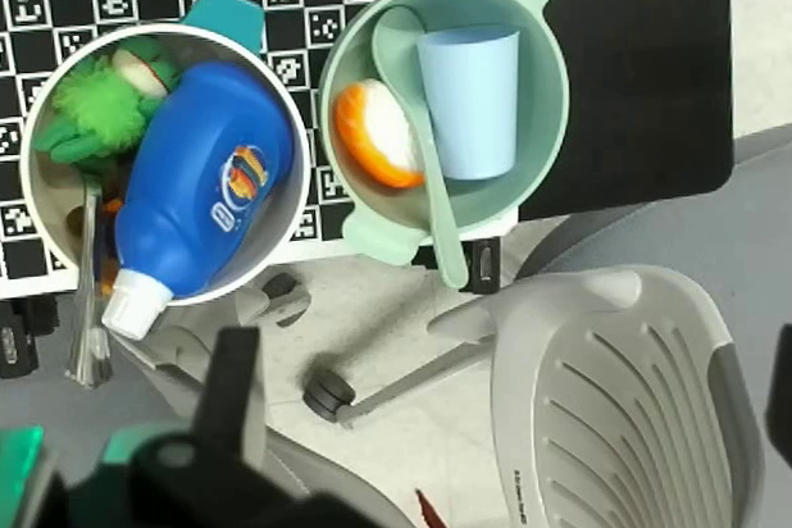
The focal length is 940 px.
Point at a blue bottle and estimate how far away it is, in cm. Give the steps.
Location: (217, 149)
Endpoints: (108, 326), (257, 81)
Apparent size = √((257 - 108)² + (326 - 81)²) = 287 px
Real size ≈ 14.2 cm
Distance = focal length × real size / apparent size = 940 × 14.2 / 287 = 46.5 cm
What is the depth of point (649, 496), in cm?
74.2
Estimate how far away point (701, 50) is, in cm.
64.3
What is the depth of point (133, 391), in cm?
86.3
